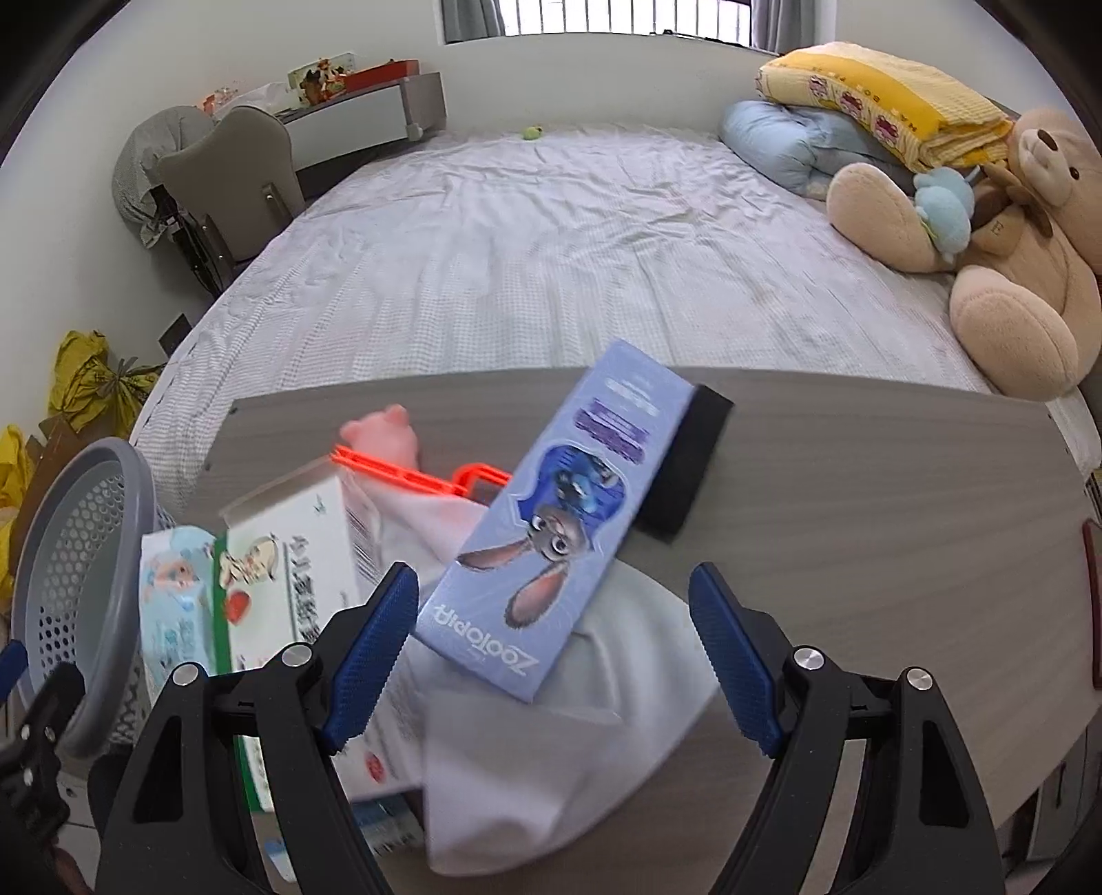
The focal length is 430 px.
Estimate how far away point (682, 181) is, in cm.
70.7
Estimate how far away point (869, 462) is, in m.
0.19
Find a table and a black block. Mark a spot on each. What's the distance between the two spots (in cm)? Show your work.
Table: at (861, 538), depth ≈ 16.7 cm
Black block: at (682, 462), depth ≈ 16.8 cm
Offset across the image ≈ 10.6 cm
Depth offset = 16.8 - 16.7 = 0.1 cm
Straight-line distance = sqrt(offset across the image^2 + depth offset^2) = sqrt(10.6^2 + 0.1^2) = 10.6 cm
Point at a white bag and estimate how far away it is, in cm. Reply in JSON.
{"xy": [538, 751], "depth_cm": 11.7}
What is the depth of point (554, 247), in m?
0.51
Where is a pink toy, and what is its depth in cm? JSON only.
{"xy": [383, 427], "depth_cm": 18.3}
